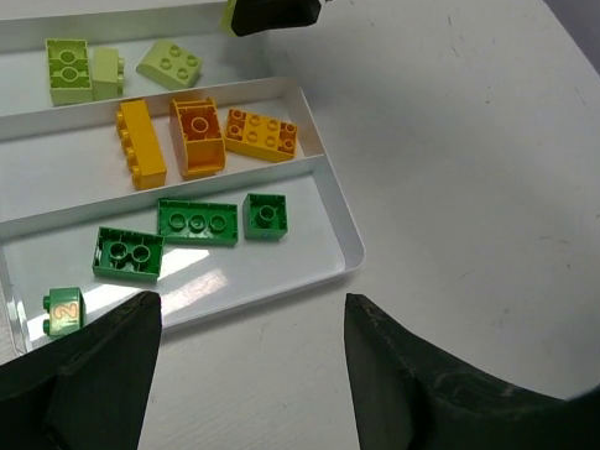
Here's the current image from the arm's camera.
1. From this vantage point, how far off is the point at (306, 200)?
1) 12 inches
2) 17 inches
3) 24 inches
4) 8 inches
2
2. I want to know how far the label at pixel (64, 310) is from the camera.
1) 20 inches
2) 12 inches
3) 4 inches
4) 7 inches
2
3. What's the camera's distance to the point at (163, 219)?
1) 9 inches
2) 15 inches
2
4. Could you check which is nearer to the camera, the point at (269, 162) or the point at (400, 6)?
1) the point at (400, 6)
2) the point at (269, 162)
2
